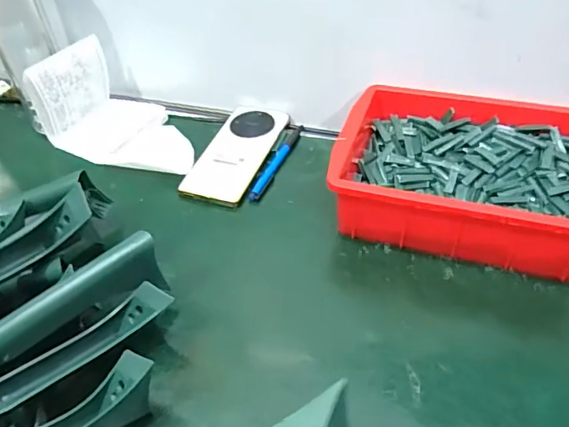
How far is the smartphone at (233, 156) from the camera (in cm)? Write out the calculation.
Opposite edges: (266, 109), (205, 199)
True size parallel to the image plane ≈ 12.9 cm
Size in the image = sqrt((266 - 205)^2 + (199 - 109)^2) = 109 px
Focal length ≈ 500 px
Distance from the camera = focal length * true size / size in the image = 500 * 12.9 / 109 = 59.2 cm
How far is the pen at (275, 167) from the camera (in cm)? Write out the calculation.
Opposite edges: (299, 126), (250, 201)
True size parallel to the image plane ≈ 10.6 cm
Size in the image = sqrt((299 - 250)^2 + (201 - 126)^2) = 90 px
Distance from the camera = focal length * true size / size in the image = 500 * 10.6 / 90 = 58.9 cm
